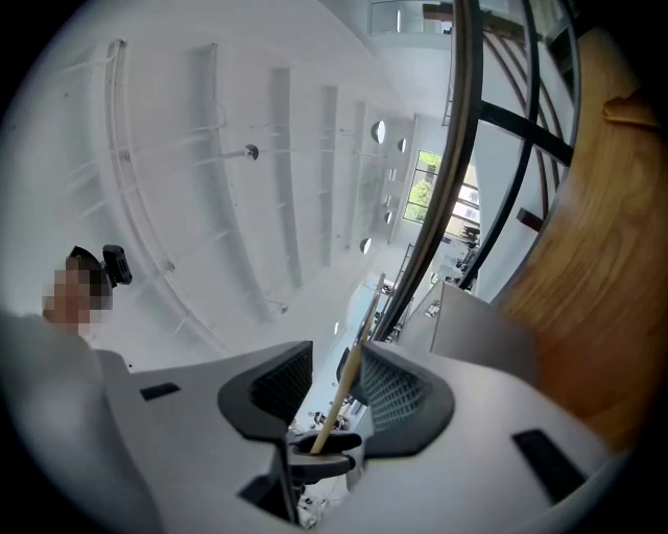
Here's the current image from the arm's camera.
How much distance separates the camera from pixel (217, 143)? 154.1 cm
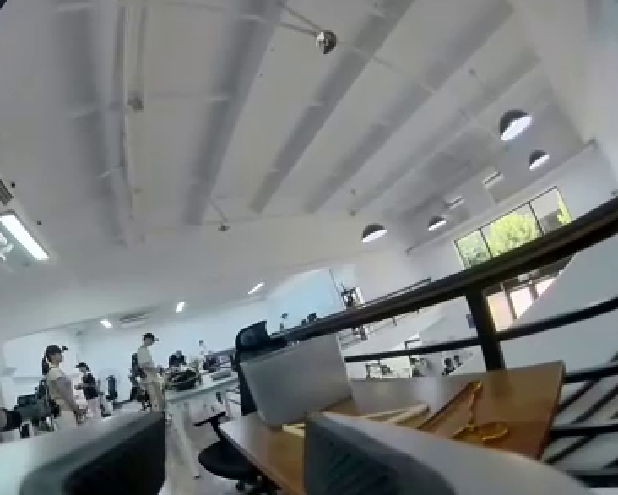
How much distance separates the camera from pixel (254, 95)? 271.7 cm
